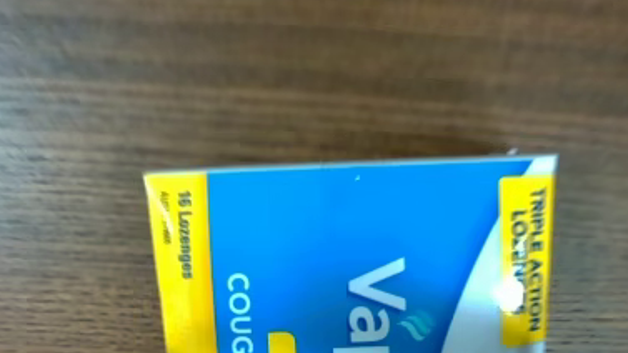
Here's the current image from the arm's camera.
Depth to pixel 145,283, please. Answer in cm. Close to 13.6cm.
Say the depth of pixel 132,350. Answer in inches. Looks like 5.4in.
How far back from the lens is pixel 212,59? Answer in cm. Roughly 13.1cm.
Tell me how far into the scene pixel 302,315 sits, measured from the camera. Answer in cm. Roughly 10.5cm from the viewpoint.
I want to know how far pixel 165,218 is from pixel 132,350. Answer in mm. I'd say 51mm.
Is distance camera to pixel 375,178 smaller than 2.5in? no
